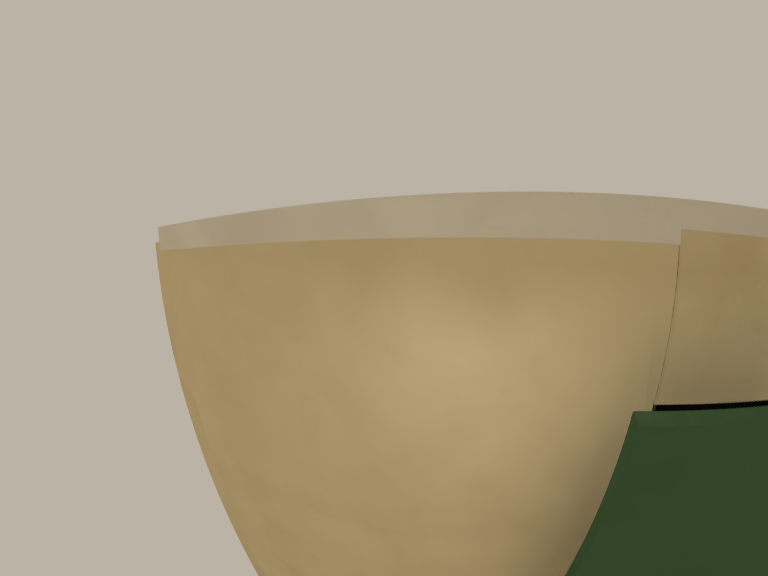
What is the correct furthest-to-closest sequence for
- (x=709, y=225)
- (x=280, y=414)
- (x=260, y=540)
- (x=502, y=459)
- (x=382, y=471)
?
(x=260, y=540) > (x=280, y=414) > (x=382, y=471) > (x=502, y=459) > (x=709, y=225)

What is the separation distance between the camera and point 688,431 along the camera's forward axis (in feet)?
0.913

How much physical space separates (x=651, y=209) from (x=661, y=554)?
57.8cm

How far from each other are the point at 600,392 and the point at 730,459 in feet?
0.949

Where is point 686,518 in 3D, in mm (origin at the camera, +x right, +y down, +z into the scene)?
(449, 342, 283)

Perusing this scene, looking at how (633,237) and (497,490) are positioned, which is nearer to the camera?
(633,237)

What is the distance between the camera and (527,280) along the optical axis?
0.551 metres

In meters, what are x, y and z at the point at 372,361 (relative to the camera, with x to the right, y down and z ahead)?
(-0.024, 0.154, 0.708)

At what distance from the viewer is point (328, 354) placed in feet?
2.465

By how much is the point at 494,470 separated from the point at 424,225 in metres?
0.534

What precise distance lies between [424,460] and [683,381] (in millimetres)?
576

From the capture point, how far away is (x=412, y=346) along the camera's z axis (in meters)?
0.664

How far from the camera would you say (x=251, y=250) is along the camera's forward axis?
785mm

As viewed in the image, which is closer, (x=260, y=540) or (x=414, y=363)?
(x=414, y=363)

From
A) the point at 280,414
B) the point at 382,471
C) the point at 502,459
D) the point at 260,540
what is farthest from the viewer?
the point at 260,540

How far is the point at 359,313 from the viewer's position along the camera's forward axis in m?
0.697

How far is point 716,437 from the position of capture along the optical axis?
0.260 meters

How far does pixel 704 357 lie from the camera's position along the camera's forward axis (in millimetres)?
428

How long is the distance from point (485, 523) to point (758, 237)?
859mm

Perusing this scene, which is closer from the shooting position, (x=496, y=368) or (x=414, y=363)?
(x=496, y=368)

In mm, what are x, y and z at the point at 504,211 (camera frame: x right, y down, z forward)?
(202, -128, 544)

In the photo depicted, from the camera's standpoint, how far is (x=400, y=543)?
808 millimetres

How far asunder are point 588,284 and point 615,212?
130 mm
